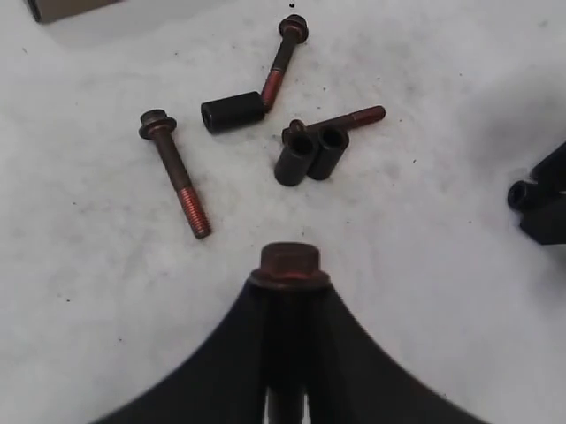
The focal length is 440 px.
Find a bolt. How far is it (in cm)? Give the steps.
Location: (157, 125)
Opposite edges: (149, 112), (206, 217)
Apparent span = √((206 - 149)² + (217 - 112)²) = 119 px
Physical span ≈ 6.5 cm
Depth = focal length · physical span / apparent span = 440 · 6.5 / 119 = 24.0 cm
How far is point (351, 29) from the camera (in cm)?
32.0
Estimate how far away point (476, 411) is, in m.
0.215
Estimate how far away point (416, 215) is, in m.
0.260
